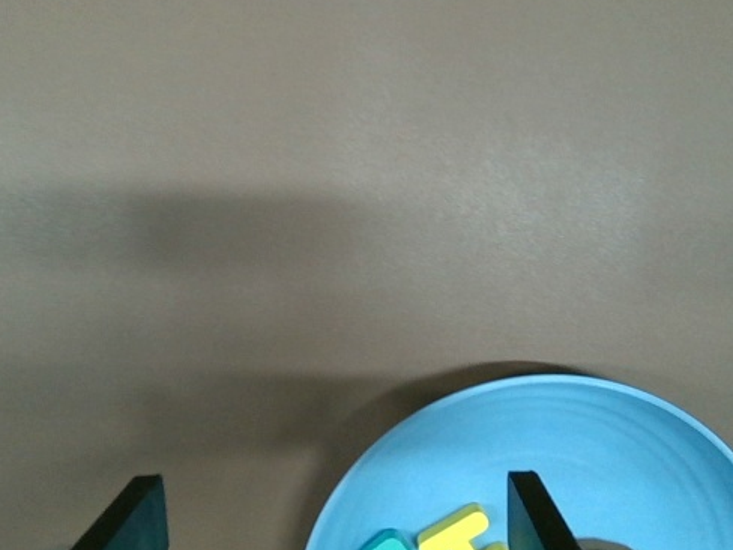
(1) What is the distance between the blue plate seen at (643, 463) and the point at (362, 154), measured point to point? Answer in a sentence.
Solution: The distance separating the blue plate seen at (643, 463) and the point at (362, 154) is roughly 17.4 centimetres.
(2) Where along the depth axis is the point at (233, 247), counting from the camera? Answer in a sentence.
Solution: Relative to the camera, the point at (233, 247) sits at a depth of 24.1 centimetres.
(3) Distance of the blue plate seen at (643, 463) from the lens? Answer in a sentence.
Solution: The picture puts the blue plate seen at (643, 463) at a depth of 24.1 centimetres.
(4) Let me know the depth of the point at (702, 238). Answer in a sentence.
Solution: The point at (702, 238) appears at a camera distance of 24.0 centimetres.
